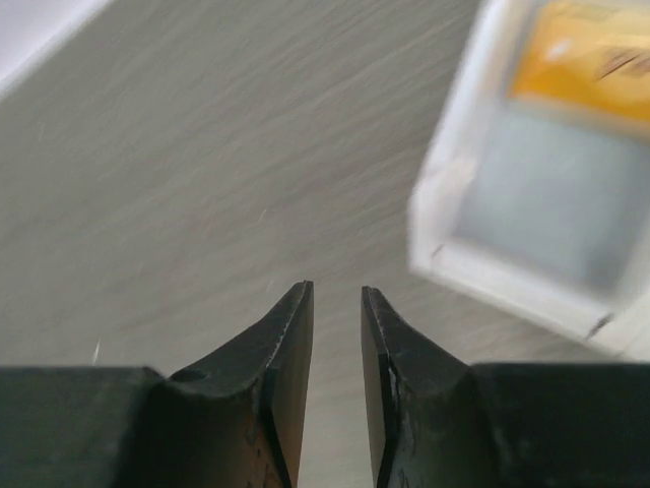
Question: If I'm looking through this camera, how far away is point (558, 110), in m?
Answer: Approximately 0.246 m.

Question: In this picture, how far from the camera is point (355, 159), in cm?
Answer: Approximately 32.3 cm.

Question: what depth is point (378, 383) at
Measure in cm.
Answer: The camera is 9.8 cm from point (378, 383).

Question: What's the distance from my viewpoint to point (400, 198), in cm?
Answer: About 30.8 cm.

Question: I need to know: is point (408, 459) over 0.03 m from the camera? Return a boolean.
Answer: true

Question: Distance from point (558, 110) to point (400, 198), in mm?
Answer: That's roughly 111 mm.

